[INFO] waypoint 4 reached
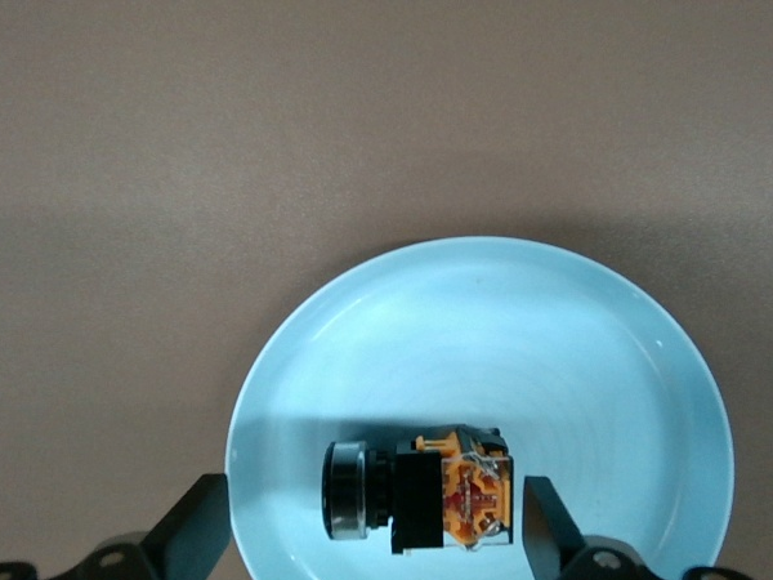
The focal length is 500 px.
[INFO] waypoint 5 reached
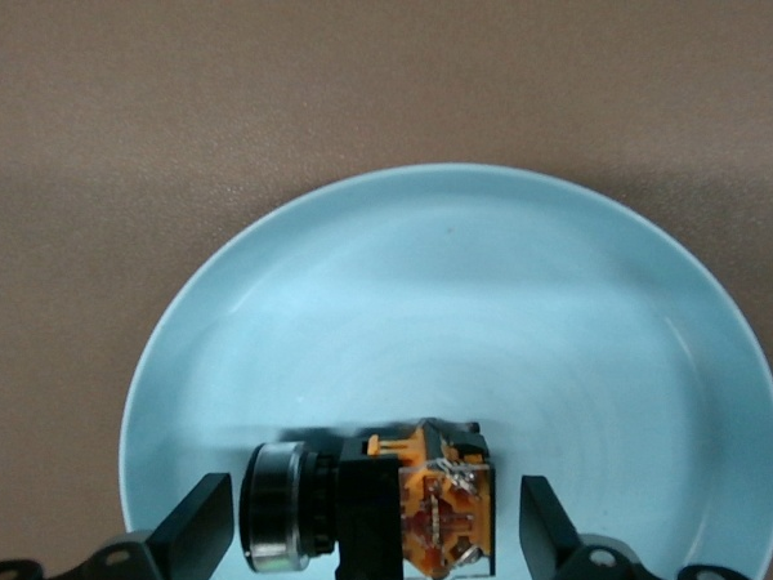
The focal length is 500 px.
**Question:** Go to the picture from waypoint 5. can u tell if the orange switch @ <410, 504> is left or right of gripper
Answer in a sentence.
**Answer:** To grasp the orange switch @ <410, 504>, the jaws have to slide right.

